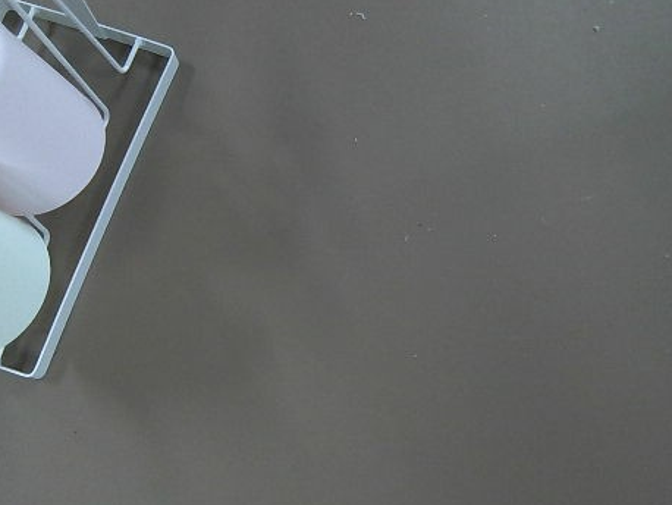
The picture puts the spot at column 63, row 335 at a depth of 41.4cm.
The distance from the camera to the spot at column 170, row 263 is 42.6cm.
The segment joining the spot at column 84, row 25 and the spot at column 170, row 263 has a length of 16.4cm.
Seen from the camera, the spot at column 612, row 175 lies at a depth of 44.2cm.
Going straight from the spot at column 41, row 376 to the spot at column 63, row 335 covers 2.7cm.
